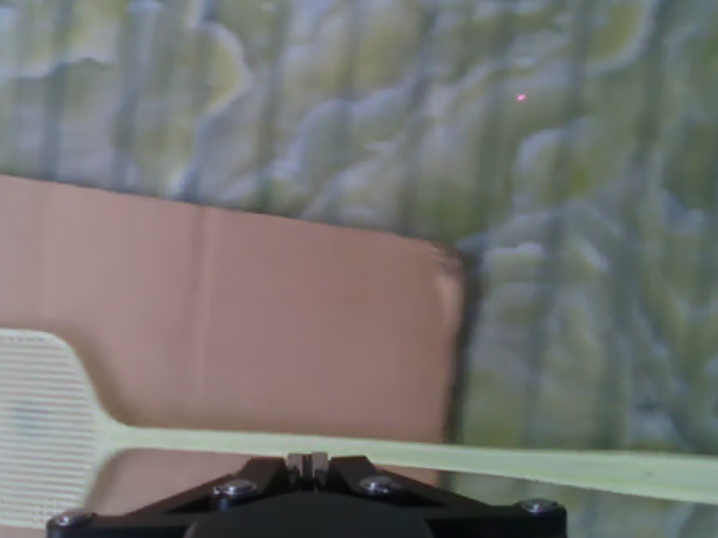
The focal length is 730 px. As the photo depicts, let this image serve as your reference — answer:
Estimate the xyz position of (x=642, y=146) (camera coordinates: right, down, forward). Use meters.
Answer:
(0.147, -0.064, 0.389)

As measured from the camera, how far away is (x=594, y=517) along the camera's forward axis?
0.402 meters

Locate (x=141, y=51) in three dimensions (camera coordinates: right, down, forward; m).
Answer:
(-0.117, -0.117, 0.390)

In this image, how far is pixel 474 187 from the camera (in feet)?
1.286

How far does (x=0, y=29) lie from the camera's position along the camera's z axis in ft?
1.279

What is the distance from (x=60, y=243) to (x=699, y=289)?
340 mm

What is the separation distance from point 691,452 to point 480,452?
11.2 cm

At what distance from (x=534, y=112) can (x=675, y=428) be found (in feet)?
0.599

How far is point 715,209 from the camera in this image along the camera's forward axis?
0.390m

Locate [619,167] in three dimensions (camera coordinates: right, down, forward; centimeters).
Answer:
(13.6, -5.3, 39.0)

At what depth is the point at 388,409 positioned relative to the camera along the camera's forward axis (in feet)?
1.277

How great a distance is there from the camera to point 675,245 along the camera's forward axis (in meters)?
0.392

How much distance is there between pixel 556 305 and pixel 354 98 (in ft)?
0.506

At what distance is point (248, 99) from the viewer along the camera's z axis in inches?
15.38

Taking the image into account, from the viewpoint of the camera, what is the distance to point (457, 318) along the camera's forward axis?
0.384 meters

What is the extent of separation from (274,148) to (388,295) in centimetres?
10.0

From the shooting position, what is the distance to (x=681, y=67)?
0.386 meters

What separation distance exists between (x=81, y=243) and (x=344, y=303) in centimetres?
14.6
